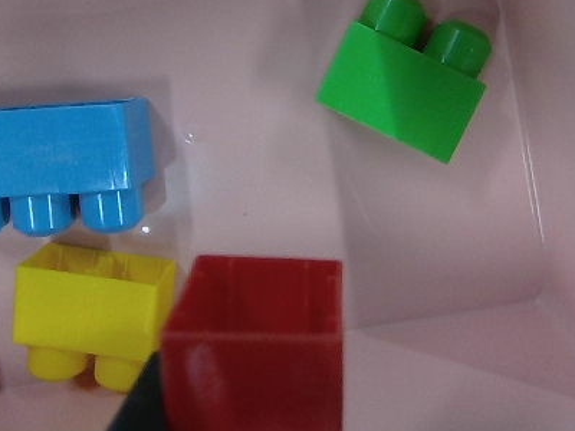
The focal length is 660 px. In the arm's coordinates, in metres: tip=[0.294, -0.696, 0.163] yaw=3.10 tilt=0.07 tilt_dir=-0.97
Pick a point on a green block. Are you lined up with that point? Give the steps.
Green block: at (419, 96)
Going straight down, the gripper lands at: (379, 233)
Offset right in the picture ≈ 0.016 m
Offset up in the picture ≈ 0.065 m
Picture right, in the arm's axes = (cos(yaw), sin(yaw)) = (cos(3.10), sin(3.10)) = (-0.999, 0.042)
Picture up, in the arm's axes = (-sin(yaw), cos(yaw)) = (-0.042, -0.999)
Move = offset right × picture right + offset up × picture up = 0.016 × (-0.999, 0.042) + 0.065 × (-0.042, -0.999) = (-0.019, -0.064) m
Goal = tip + move = (0.294, -0.696) + (-0.019, -0.064) = (0.275, -0.760) m
Length of the move = √((-0.019)² + (-0.064)²) = 0.067 m
Lined up (within 0.02 m)? 0.067 ≥ 0.02, so no
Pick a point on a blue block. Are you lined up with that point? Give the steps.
Blue block: at (20, 161)
Going straight down, the gripper lands at: (379, 233)
Offset right in the picture ≈ -0.152 m
Offset up in the picture ≈ 0.040 m
Picture right, in the arm's axes = (cos(yaw), sin(yaw)) = (cos(3.10), sin(3.10)) = (-0.999, 0.042)
Picture up, in the arm's axes = (-sin(yaw), cos(yaw)) = (-0.042, -0.999)
Move = offset right × picture right + offset up × picture up = -0.152 × (-0.999, 0.042) + 0.040 × (-0.042, -0.999) = (0.150, -0.046) m
Goal = tip + move = (0.294, -0.696) + (0.150, -0.046) = (0.444, -0.742) m
Length of the move = √(0.150² + (-0.046)²) = 0.157 m
Lined up (within 0.02 m)? 0.157 ≥ 0.02, so no
